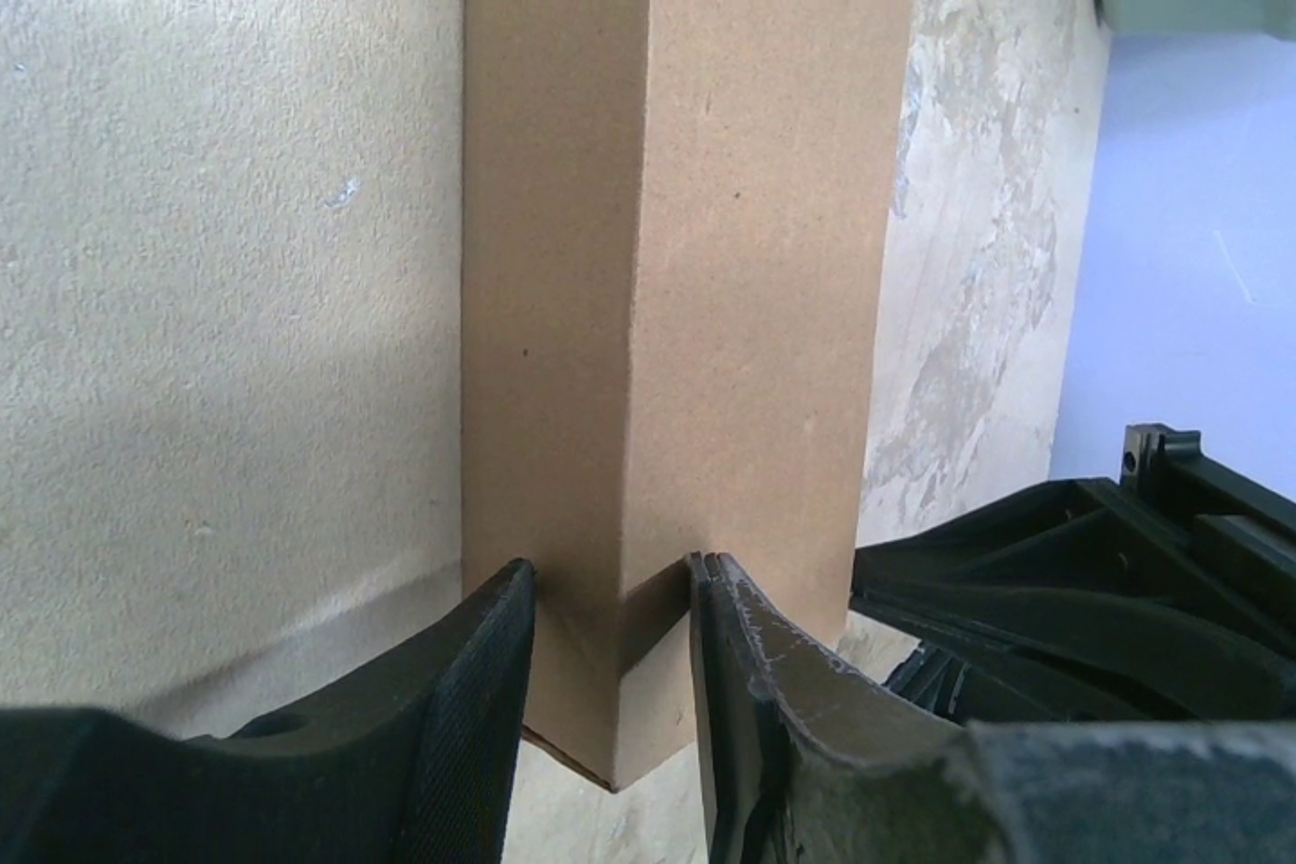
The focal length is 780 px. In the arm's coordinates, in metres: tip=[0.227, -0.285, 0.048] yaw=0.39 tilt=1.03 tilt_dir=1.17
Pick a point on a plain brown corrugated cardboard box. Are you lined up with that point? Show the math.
Plain brown corrugated cardboard box: pixel (681, 121)
Where the gripper would land if lowered straight down: (622, 565)
Offset right in the image ≈ 0.000 m
Offset up in the image ≈ 0.079 m
Image right, in the arm's axes = (cos(yaw), sin(yaw)) = (cos(0.39), sin(0.39)) = (0.925, 0.380)
Image up, in the arm's axes = (-sin(yaw), cos(yaw)) = (-0.380, 0.925)
Move = offset right × image right + offset up × image up = 0.000 × (0.925, 0.380) + 0.079 × (-0.380, 0.925) = (-0.030, 0.073) m
Goal = tip + move = (0.227, -0.285) + (-0.030, 0.073) = (0.197, -0.212) m
Distance to move = √((-0.030)² + 0.073²) = 0.079 m
Lined up (within 0.02 m)? 0.079 ≥ 0.02, so no
